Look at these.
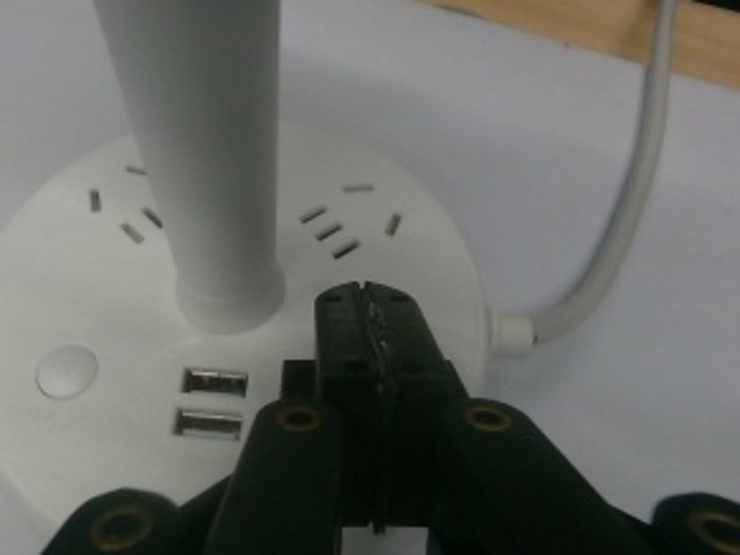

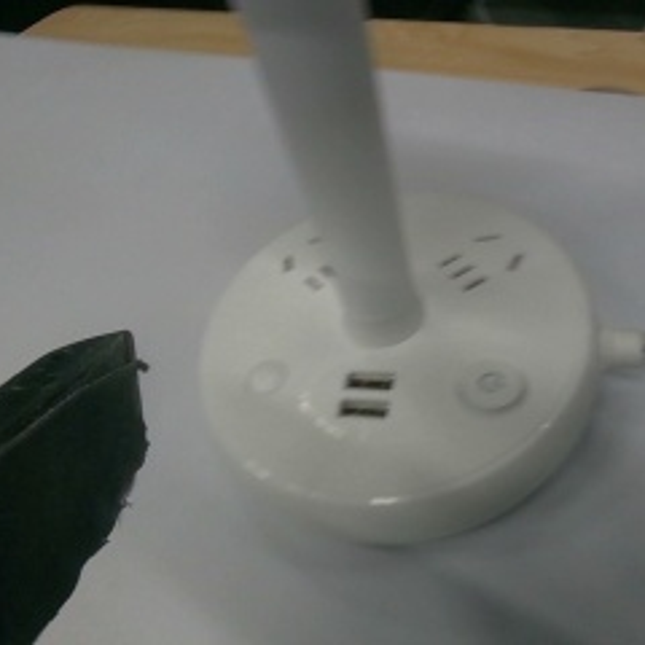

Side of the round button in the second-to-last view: left.
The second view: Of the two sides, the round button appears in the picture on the right.
